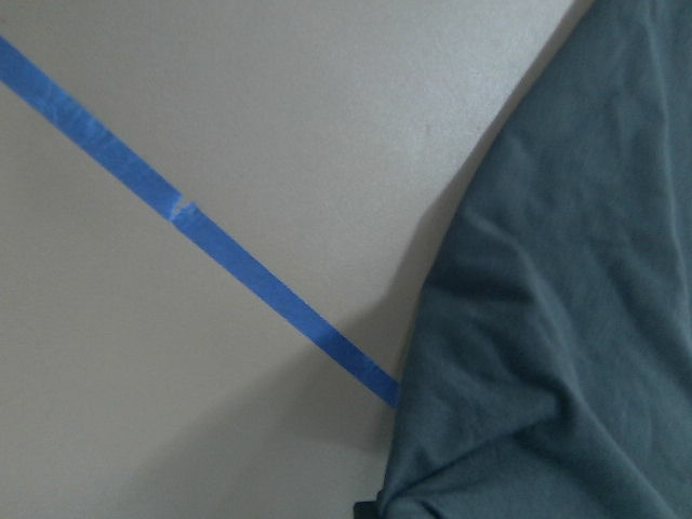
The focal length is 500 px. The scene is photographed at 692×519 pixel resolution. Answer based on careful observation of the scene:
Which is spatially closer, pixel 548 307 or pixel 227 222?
pixel 227 222

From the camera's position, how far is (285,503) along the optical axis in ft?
0.69

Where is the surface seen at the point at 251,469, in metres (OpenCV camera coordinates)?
(-0.038, 0.083, 0.202)

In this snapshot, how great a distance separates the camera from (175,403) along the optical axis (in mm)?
185

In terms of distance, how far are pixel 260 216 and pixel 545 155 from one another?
0.13 meters

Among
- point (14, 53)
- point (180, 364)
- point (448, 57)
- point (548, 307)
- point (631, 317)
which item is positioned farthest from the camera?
point (631, 317)

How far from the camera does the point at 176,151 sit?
0.558ft

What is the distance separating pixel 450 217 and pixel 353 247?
1.83 inches

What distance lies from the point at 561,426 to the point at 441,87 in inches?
6.19

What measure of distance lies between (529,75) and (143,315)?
188 mm

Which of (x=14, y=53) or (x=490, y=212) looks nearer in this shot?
(x=14, y=53)

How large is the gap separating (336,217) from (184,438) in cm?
10.2

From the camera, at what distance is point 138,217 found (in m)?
0.17

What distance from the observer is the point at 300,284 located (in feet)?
0.64

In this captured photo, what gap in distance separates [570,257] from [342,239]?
11.5 centimetres

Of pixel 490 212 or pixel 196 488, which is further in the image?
pixel 490 212

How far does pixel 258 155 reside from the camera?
18.1cm

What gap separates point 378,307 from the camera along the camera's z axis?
8.29 inches

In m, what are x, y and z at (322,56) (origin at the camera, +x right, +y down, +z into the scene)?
(-0.009, -0.076, 0.185)

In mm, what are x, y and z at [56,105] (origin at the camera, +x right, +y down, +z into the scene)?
(-89, -48, 154)

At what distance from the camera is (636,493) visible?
241mm

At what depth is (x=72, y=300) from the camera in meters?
0.17

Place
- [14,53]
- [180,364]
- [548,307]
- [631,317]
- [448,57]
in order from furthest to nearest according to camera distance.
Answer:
1. [631,317]
2. [548,307]
3. [448,57]
4. [180,364]
5. [14,53]
